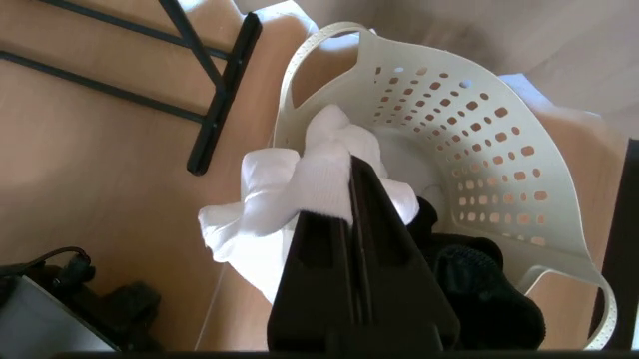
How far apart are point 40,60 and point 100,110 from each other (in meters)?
0.20

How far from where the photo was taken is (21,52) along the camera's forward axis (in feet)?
2.51

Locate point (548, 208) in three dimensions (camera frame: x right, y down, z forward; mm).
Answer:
(330, 40, 462)

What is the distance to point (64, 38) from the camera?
77.4 cm

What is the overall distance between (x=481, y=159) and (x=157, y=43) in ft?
2.55

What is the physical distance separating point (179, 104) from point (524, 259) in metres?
0.76

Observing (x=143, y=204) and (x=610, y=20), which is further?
(x=143, y=204)

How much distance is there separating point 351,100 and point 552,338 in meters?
0.70

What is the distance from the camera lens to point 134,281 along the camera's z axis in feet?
2.20

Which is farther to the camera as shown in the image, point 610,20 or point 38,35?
point 38,35

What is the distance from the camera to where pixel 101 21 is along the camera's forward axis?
30.90 inches

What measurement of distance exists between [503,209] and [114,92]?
860 mm

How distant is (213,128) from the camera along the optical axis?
2.397 ft

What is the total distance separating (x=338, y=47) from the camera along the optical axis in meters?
0.80

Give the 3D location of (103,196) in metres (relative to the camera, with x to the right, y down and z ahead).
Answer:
(-0.490, 0.036, 0.729)

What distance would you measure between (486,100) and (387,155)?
0.909ft

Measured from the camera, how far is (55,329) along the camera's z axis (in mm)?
456

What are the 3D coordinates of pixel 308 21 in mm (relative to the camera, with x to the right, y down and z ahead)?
(-27, -397, 800)

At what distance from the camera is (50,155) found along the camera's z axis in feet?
2.42

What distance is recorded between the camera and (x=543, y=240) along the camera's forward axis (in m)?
0.46
